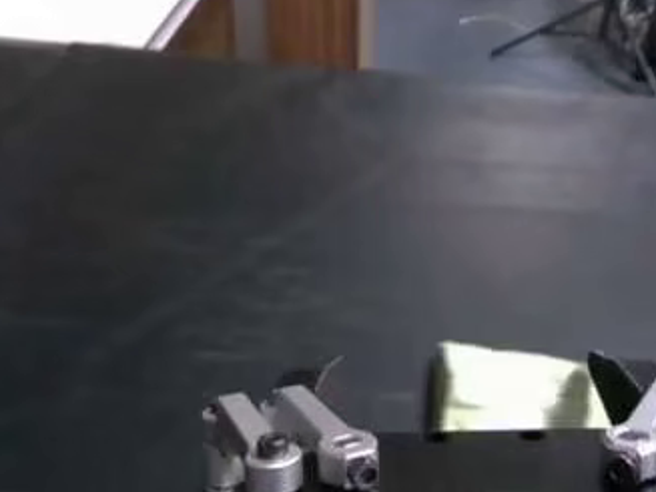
Give me the range from the camera to the surface at <81, 111>. In cm, please. Tell me briefly.
About 35.1 centimeters from the camera.
What distance is the surface at <580, 360> from the camera at? In cm, please. Tell me briefly.
The depth is 23.0 centimeters.
How far back is the surface at <275, 83> relative to the surface at <358, 480>, as seen by the camera? In cm, please. Tell me briefly.
Estimated 21.9 centimeters.
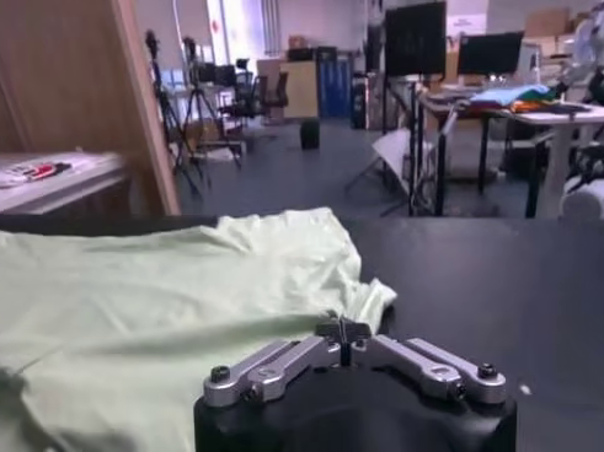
Give me the range from the camera to the surface at <48, 107>. In cm, please. Tell me briefly.
About 146.3 centimeters from the camera.
What distance is the surface at <39, 138> from the camera at? In cm, please. Tell me briefly.
The depth is 150.5 centimeters.
How far back is the surface at <16, 208> relative to the surface at <581, 284>, as seen by the camera? In cm, please. Tell me briefly.
Estimated 48.5 centimeters.
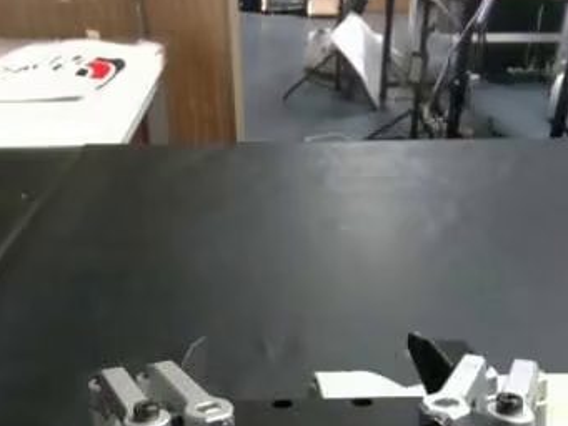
Give me the range from the camera to the surface at <225, 333>. In cm, please. Tell me briefly.
About 31.3 centimeters from the camera.
What distance is the surface at <507, 202> from the camera at? In cm, please. Tell me briefly.
The depth is 45.5 centimeters.
How far back is the surface at <72, 14> relative to the surface at <125, 242>, as seen by the camera? In cm, please. Tell me briefly.
Estimated 82.6 centimeters.
